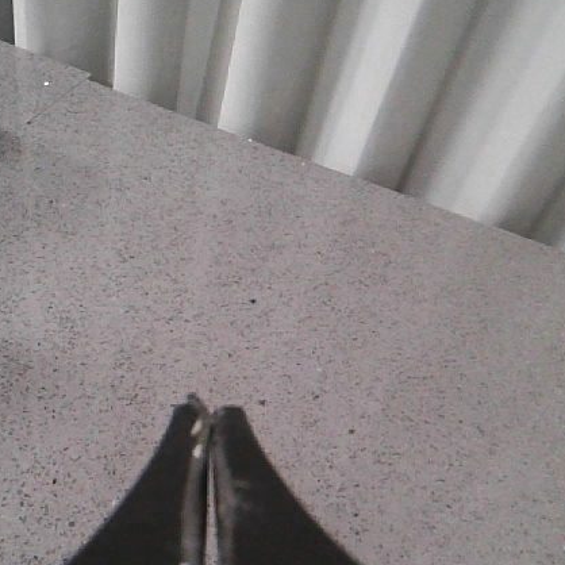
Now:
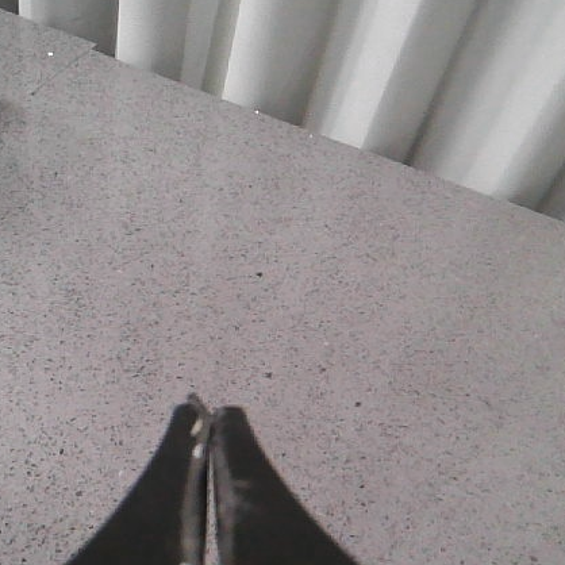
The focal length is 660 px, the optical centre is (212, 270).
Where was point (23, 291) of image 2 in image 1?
[17, 319]
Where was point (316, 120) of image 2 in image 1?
[309, 148]
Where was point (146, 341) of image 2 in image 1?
[140, 368]
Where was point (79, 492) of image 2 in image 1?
[71, 523]
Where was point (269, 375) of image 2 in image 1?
[263, 402]
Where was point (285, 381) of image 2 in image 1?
[279, 409]
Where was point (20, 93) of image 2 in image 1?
[17, 123]
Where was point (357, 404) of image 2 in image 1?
[350, 431]
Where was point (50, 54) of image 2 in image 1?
[46, 84]
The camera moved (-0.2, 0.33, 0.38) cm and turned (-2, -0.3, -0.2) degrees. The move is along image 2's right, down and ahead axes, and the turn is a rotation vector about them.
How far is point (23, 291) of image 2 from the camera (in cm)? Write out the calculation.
Match in image 1: (17, 319)
Lens distortion: small
With the camera's turn undone = (17, 319) rotated by (2, 0.3, 0.2) degrees = (21, 295)
Parallax in y = 295 - 291 = 4 px, too small to triangulate
Depth by eye ≈ 44.9 cm
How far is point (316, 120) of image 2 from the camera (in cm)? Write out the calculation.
Match in image 1: (309, 148)
Lens distortion: small
With the camera's turn undone = (309, 148) rotated by (2, 0.3, 0.2) degrees = (314, 124)
Parallax in y = 124 - 120 = 4 px, too small to triangulate
Depth by eye ≈ 67.0 cm
